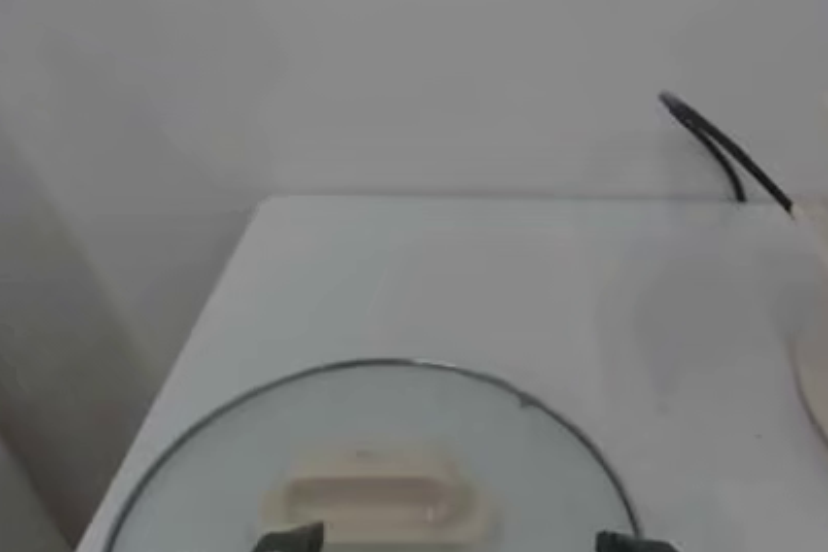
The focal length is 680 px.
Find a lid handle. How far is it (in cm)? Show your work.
Location: (382, 501)
Edges: (264, 498), (489, 498)
Size in pixels = 489 - 264 = 225 px
Physical size ~ 11.1 cm
Depth = focal length * physical size / size in pixels = 680 * 11.1 / 225 = 33.5 cm
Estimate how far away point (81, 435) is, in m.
0.880
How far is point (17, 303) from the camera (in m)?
0.744
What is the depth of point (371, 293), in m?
0.528
